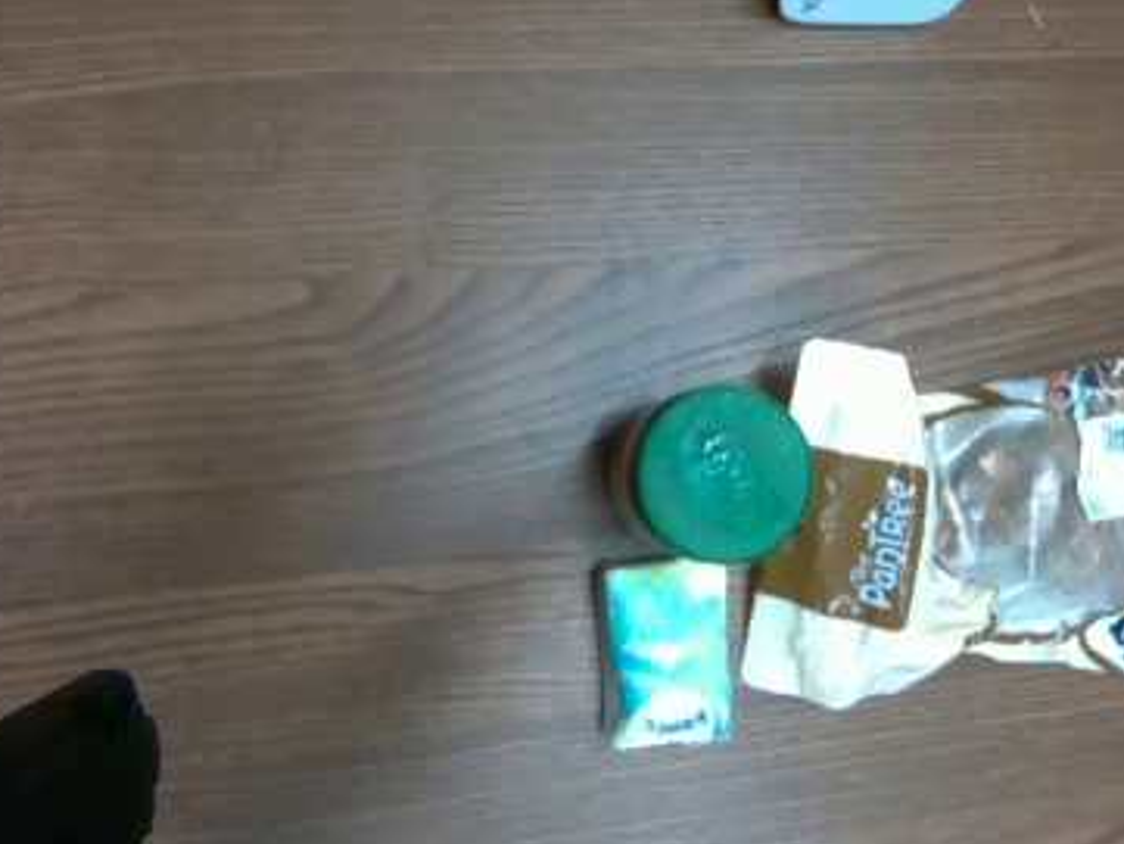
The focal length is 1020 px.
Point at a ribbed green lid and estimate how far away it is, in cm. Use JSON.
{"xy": [723, 456], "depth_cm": 36.9}
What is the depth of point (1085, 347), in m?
0.50
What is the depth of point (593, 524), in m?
0.44
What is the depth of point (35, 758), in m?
0.08
